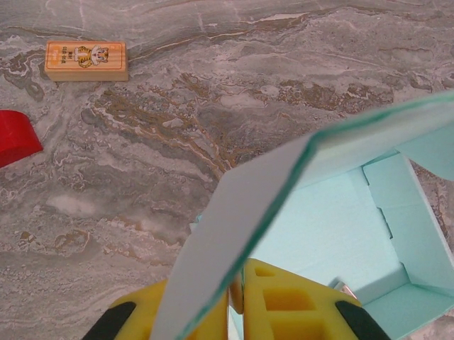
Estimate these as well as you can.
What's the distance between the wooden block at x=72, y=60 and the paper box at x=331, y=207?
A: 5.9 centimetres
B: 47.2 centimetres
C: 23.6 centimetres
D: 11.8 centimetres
C
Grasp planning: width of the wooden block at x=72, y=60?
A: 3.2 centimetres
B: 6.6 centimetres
A
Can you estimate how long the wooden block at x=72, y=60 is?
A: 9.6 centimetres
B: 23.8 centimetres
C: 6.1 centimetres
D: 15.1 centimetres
C
